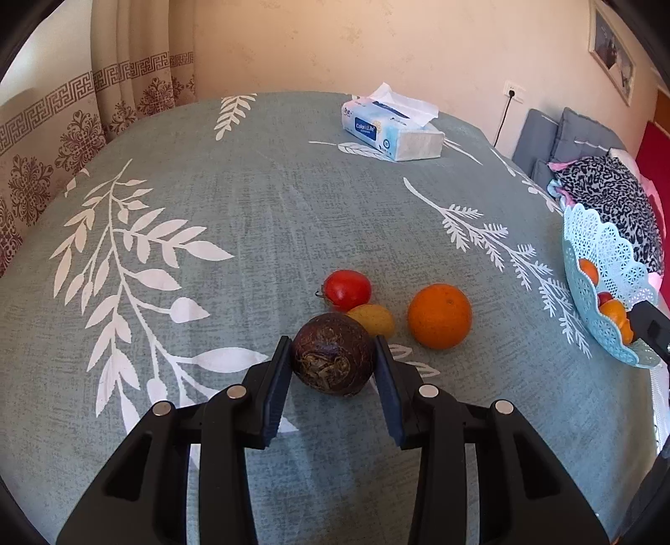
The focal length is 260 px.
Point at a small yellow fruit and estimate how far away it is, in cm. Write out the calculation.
Location: (374, 320)
Opposite edges: (359, 305), (393, 334)
Span in the image = √((393 − 359)² + (334 − 305)²) = 45 px
Actual span ≈ 2.4 cm
Distance from the camera = focal length × actual span ÷ span in the image = 260 × 2.4 ÷ 45 = 13.9 cm
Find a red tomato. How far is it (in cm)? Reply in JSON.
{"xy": [348, 290], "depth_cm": 14.1}
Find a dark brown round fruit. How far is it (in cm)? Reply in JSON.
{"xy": [332, 354], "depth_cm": 10.1}
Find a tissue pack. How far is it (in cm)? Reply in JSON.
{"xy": [392, 132], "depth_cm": 26.2}
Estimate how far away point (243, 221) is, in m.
0.196
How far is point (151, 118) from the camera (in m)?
0.328
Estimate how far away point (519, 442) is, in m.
0.048
